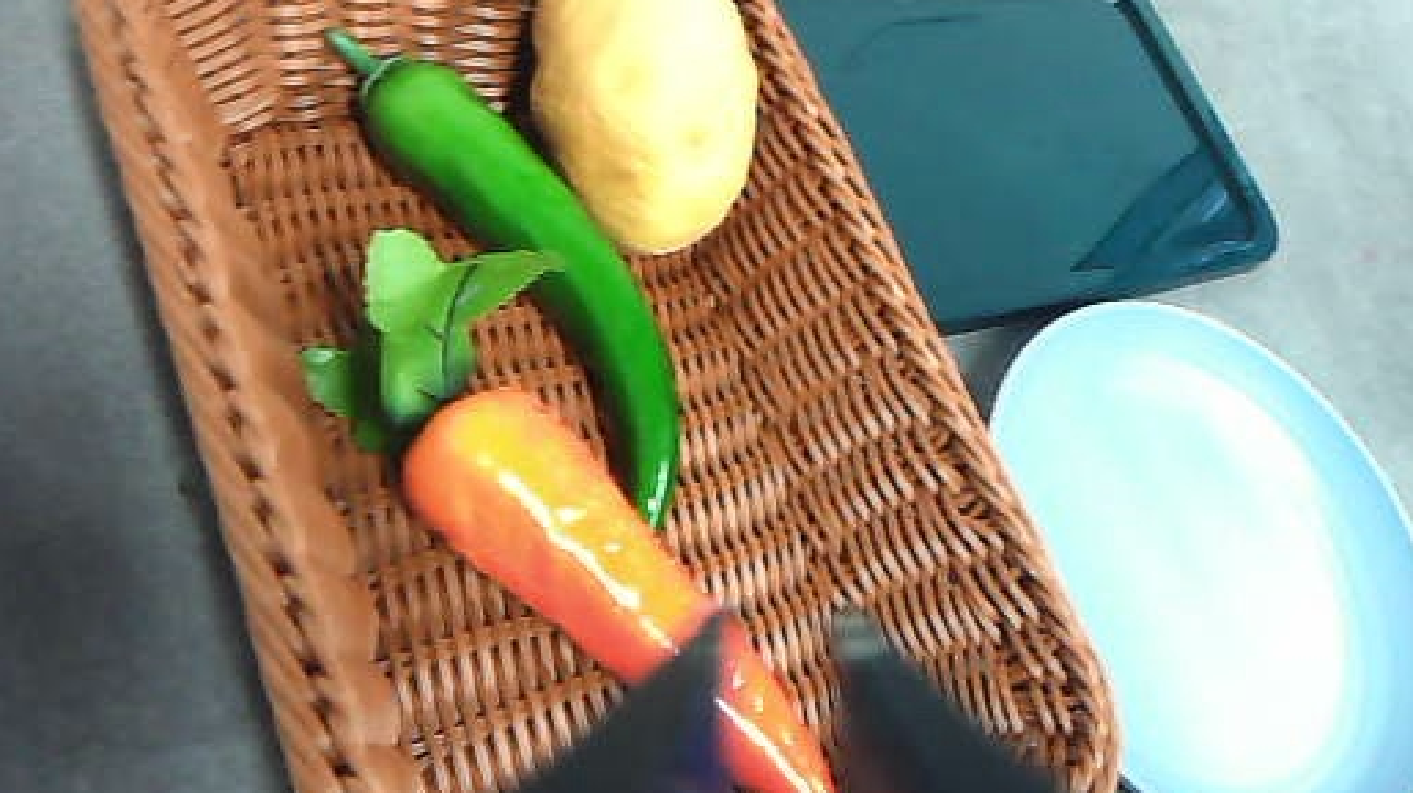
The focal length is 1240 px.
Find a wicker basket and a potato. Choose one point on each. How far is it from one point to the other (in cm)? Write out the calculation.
Wicker basket: pixel (190, 231), depth ≈ 26.9 cm
Potato: pixel (646, 78), depth ≈ 33.6 cm
Difference in the image plane ≈ 10.4 cm
Depth difference = 33.6 − 26.9 = 6.7 cm
Straight-line distance = √(difference in the image plane² + depth difference²) = √(10.4² + 6.7²) = 12.4 cm
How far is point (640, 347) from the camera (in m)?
0.339
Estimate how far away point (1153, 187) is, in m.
0.537
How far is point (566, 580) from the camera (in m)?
0.294
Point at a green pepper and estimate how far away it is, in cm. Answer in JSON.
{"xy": [604, 316], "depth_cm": 33.8}
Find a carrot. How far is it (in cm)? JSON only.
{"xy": [574, 533], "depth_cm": 29.5}
